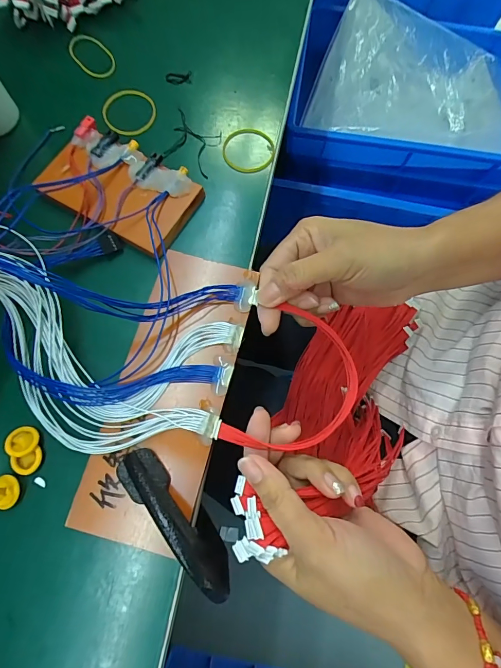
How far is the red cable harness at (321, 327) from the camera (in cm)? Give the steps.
Endpoints: (319, 317), (251, 450)
Real size ≈ 10.5 cm
Size in the image = √((319 − 251)² + (450 − 317)²) = 149 px
Focal length ≈ 380 px
Distance from the camera = focal length × real size ÷ size in the image = 380 × 10.5 ÷ 149 = 26.8 cm
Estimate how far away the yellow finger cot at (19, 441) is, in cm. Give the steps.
Endpoints: (4, 441), (39, 441)
Real size ≈ 2.3 cm
Size in the image = 39 − 4 = 35 px
Distance from the camera = focal length × real size ÷ size in the image = 380 × 2.3 ÷ 35 = 25.0 cm
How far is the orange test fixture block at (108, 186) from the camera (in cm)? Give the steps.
Endpoints: (60, 151), (184, 227)
Real size ≈ 11.5 cm
Size in the image = √((184 − 60)² + (227 − 151)²) = 145 px
Distance from the camera = focal length × real size ÷ size in the image = 380 × 11.5 ÷ 145 = 30.1 cm
